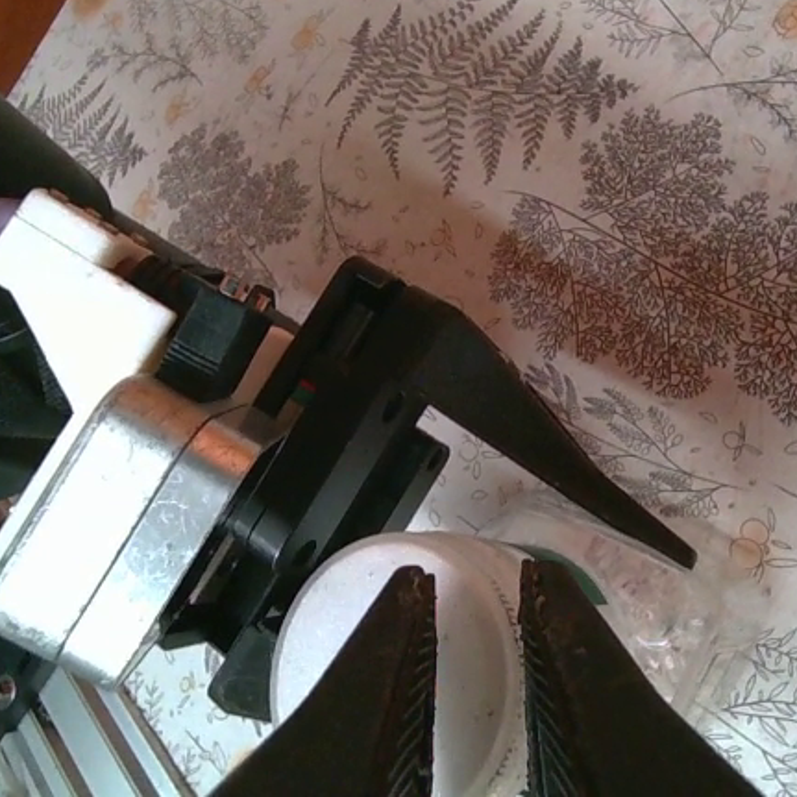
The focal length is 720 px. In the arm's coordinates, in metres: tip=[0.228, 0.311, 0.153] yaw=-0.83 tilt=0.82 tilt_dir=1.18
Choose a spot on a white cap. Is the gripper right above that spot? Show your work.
White cap: pixel (478, 749)
Spot straight below the gripper: (497, 598)
Error right in the image ~ -0.004 m
Error up in the image ~ -0.019 m
Image right, in the arm's axes = (cos(yaw), sin(yaw)) = (cos(-0.83), sin(-0.83)) = (0.675, -0.738)
Image up, in the arm's axes = (-sin(yaw), cos(yaw)) = (0.738, 0.675)
Move = error right * image right + error up * image up = -0.004 * (0.675, -0.738) + (-0.019) * (0.738, 0.675) = (-0.017, -0.010) m
Target = tip + move = (0.228, 0.311) + (-0.017, -0.010) = (0.211, 0.301) m
Distance to move = sqrt((-0.017)**2 + (-0.010)**2) = 0.01972 m
Lined up (within 0.02 m)? 0.01972 < 0.02, so yes
